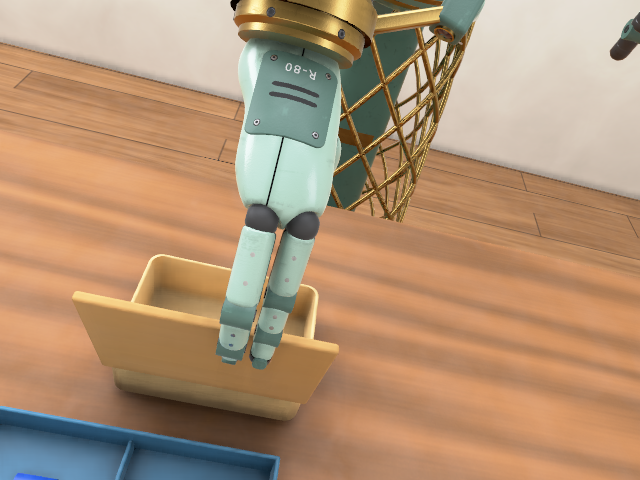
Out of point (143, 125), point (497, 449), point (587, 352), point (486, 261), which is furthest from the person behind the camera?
point (143, 125)

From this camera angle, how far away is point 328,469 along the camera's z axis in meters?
0.37

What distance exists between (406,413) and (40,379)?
28.3 centimetres

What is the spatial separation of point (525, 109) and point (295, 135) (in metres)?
1.95

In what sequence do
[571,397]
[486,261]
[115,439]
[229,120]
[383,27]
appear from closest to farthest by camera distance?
[383,27], [115,439], [571,397], [486,261], [229,120]

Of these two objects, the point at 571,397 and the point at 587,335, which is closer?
the point at 571,397

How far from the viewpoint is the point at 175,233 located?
48.8 cm

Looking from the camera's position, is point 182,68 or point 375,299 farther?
point 182,68

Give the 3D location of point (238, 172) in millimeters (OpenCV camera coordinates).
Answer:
(-34, -29, 211)

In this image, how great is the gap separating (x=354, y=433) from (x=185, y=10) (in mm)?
1761

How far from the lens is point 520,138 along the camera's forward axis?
6.601ft

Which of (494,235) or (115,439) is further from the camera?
(494,235)

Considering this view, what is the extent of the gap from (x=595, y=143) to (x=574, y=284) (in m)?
1.70

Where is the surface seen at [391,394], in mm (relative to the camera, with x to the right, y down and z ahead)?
(60, 130, 420)

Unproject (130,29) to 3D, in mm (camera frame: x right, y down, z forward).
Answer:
(-699, -777, 1840)

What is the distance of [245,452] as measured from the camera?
1.097ft

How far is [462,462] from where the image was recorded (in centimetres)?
39.3

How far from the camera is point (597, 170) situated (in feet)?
6.84

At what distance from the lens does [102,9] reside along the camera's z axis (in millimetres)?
1797

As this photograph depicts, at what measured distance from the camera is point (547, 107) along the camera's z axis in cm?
190.7

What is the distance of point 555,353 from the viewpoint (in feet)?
1.61

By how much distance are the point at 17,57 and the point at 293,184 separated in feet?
6.97

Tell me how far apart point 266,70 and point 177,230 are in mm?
308
